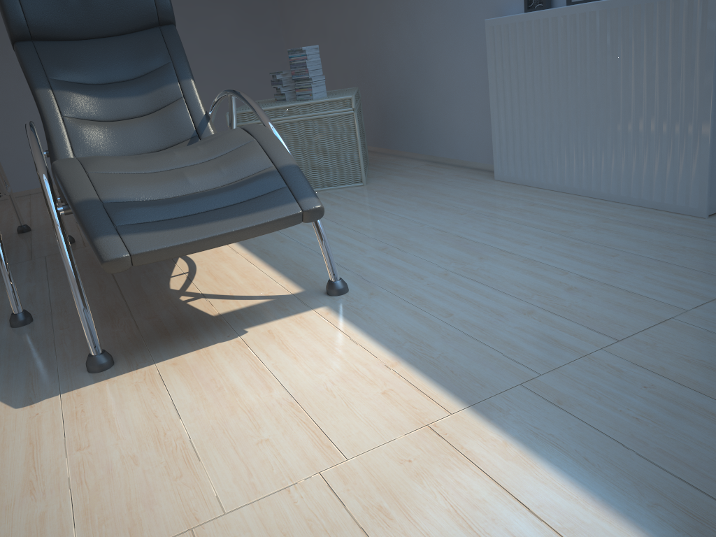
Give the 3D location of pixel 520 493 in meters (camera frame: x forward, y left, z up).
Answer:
(1.07, -0.28, -0.39)

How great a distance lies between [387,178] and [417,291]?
71.8 inches

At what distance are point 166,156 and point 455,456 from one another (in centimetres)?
136

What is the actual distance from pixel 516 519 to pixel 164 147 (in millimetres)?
2252

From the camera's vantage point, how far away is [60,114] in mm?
2608

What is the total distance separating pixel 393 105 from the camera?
13.9 feet

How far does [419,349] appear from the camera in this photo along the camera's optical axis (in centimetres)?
162

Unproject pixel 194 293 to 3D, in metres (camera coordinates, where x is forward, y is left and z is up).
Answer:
(2.26, 0.59, -0.09)

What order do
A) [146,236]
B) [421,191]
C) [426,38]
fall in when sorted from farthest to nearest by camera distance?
[426,38] → [421,191] → [146,236]

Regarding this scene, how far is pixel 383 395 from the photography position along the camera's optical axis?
143 cm

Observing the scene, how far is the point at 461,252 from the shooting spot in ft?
7.48

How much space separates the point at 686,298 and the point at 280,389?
43.9 inches

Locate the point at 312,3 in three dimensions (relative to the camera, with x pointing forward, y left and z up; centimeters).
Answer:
(492, 36, 211)

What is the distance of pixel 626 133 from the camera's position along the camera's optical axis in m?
2.47

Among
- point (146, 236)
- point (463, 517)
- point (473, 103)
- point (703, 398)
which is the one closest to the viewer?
point (463, 517)

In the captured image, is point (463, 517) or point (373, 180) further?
point (373, 180)

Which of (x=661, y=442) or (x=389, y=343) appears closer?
(x=661, y=442)

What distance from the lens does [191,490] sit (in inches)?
47.2

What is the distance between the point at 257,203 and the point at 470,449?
95cm

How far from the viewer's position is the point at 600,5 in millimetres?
2417

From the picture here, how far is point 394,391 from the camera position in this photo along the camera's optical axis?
4.71 ft

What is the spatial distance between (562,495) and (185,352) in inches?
44.5

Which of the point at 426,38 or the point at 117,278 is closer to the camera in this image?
the point at 117,278
